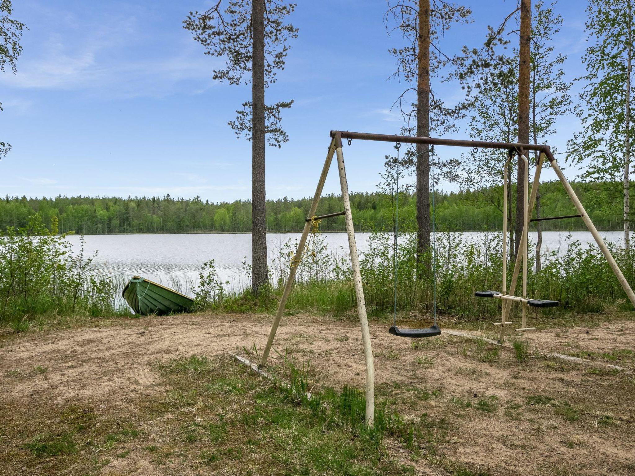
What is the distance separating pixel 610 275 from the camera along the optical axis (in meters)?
8.37

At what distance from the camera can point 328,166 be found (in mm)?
3738

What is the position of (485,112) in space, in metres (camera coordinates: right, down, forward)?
(5.14, -3.84, 13.24)

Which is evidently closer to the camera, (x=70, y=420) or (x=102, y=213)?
(x=70, y=420)

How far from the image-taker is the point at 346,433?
299 centimetres

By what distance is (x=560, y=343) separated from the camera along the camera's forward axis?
573 cm

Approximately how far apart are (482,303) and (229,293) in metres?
6.22

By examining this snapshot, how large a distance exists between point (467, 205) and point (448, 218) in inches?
200

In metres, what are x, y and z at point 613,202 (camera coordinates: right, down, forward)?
(7.99, -0.95, 11.66)

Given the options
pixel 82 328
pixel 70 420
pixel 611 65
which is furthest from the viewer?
pixel 611 65

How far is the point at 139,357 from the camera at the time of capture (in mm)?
5176

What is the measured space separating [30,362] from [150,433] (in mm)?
2841

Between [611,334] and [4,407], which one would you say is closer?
[4,407]

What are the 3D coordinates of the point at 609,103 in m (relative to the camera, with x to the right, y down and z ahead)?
(7.73, -3.57, 11.45)

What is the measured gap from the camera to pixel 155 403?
3.74 m

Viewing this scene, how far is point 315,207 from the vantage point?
12.8ft

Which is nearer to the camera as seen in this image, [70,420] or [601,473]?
[601,473]

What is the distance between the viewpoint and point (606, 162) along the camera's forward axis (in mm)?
11273

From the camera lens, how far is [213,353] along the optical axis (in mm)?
5203

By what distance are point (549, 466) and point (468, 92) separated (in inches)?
371

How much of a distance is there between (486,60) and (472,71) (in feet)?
1.16

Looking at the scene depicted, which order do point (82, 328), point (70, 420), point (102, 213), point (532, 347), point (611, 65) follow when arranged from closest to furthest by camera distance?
point (70, 420)
point (532, 347)
point (82, 328)
point (611, 65)
point (102, 213)

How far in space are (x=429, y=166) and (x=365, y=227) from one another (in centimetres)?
193
